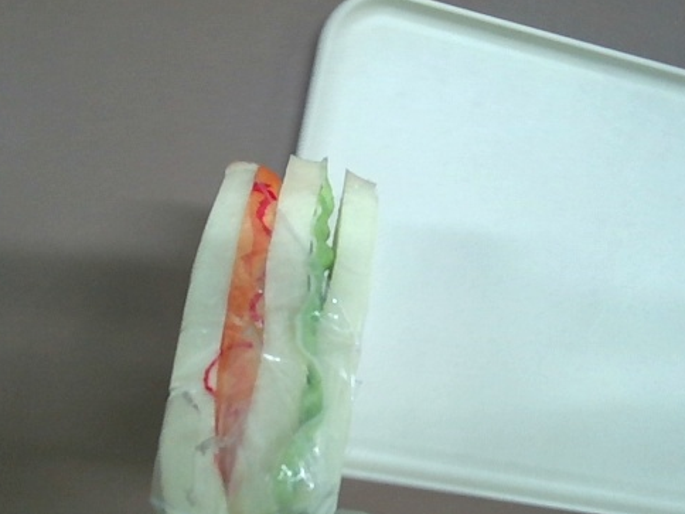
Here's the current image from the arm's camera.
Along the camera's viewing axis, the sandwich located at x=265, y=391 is 105 mm out.
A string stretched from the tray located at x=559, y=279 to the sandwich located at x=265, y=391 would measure 267 mm.
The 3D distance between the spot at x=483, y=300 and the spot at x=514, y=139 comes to 95 mm.
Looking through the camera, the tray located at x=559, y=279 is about 329 mm away.
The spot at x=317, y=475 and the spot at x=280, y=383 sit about 19 mm from each other.
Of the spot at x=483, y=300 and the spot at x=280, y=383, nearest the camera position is the spot at x=280, y=383.
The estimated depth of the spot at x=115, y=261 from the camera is 301 mm.
